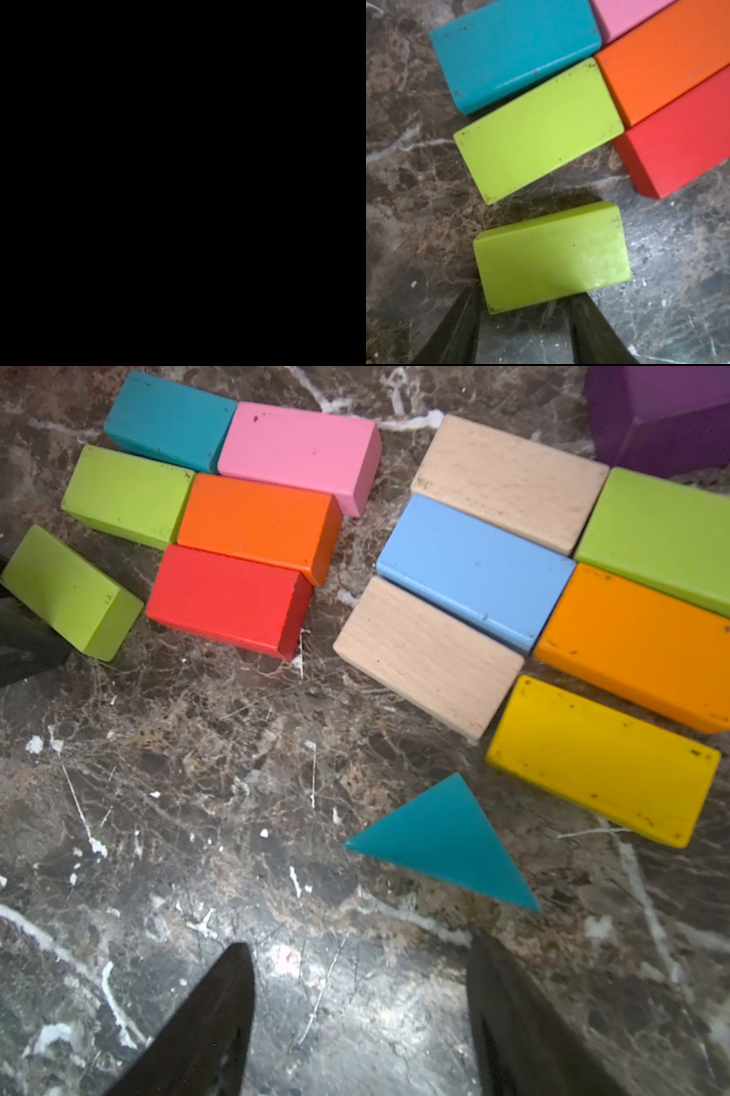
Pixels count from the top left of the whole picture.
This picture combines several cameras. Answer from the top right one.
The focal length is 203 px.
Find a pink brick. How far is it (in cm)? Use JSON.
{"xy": [624, 12], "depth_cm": 7.6}
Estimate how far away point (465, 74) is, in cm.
7.7
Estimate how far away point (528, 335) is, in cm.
9.9
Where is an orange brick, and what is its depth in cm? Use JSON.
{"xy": [679, 56], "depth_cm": 7.6}
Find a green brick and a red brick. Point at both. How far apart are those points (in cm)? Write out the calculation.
Green brick: at (550, 255), depth ≈ 8.1 cm
Red brick: at (707, 126), depth ≈ 7.8 cm
Difference in the image plane ≈ 7.6 cm
Depth difference = 8.1 − 7.8 = 0.3 cm
Total distance = √(difference in the image plane² + depth difference²) = √(7.6² + 0.3²) = 7.6 cm
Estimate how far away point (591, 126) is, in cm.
7.8
